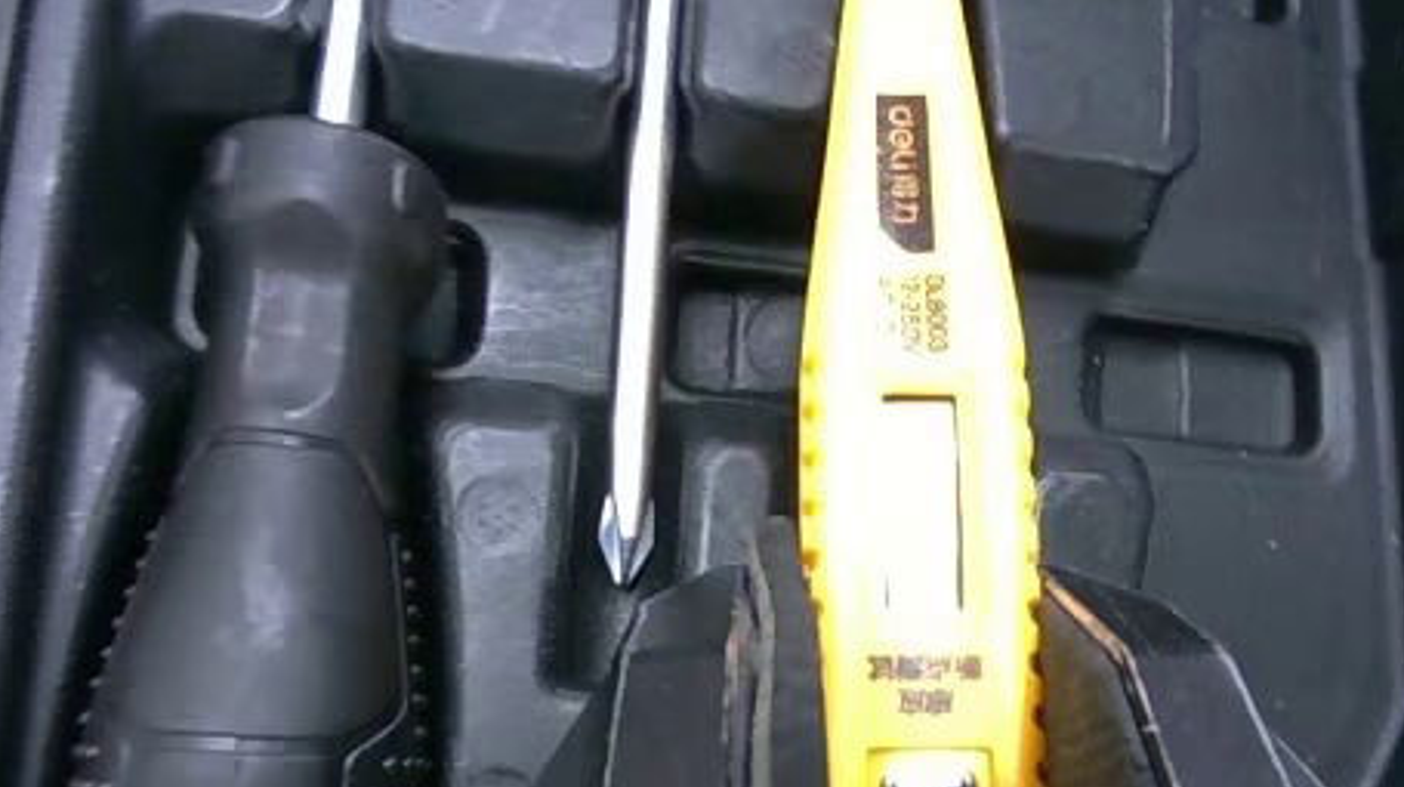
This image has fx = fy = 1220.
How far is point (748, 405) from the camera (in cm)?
10.7
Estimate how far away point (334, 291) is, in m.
0.096
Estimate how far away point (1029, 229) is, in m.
0.116
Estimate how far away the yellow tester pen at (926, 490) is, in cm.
9.4
